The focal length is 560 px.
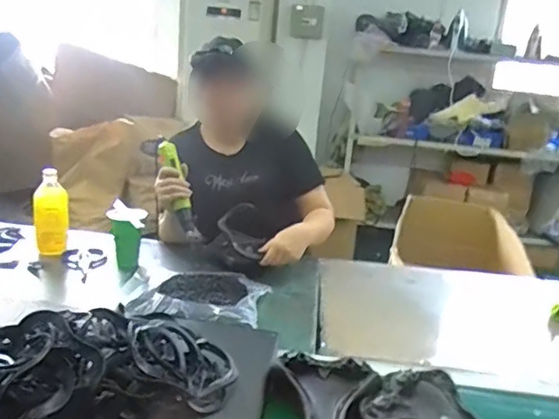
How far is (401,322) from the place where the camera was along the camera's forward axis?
4.677ft

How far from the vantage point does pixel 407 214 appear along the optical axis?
235.7cm

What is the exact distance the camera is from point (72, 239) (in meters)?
1.445

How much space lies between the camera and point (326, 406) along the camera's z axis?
0.846 metres

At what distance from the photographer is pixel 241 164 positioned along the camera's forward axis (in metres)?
1.546

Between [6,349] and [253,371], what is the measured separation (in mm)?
393

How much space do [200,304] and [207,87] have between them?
0.614m

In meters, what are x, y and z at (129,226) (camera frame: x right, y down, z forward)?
(-0.348, 0.040, 1.301)

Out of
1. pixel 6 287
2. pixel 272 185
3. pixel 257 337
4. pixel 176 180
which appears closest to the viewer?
pixel 257 337

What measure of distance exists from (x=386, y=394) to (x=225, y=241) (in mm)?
684

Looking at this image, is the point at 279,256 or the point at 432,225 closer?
the point at 279,256

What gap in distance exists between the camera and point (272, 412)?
87.5 centimetres

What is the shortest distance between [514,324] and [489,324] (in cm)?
5.4

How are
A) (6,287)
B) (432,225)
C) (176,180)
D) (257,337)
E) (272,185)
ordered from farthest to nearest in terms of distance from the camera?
(432,225)
(272,185)
(176,180)
(6,287)
(257,337)

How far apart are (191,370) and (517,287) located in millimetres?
890

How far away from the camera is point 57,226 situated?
1.367 meters

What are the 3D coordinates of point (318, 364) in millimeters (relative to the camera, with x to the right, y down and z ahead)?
(67, 266, 959)

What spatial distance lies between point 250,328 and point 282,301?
15.8 cm

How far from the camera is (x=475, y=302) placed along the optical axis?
1400mm

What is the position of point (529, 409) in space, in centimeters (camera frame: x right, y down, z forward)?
(42.2, 33.7, 94.3)

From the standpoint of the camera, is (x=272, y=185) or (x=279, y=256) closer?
(x=279, y=256)

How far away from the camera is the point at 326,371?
94.6 cm

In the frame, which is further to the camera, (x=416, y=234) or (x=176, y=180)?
(x=416, y=234)
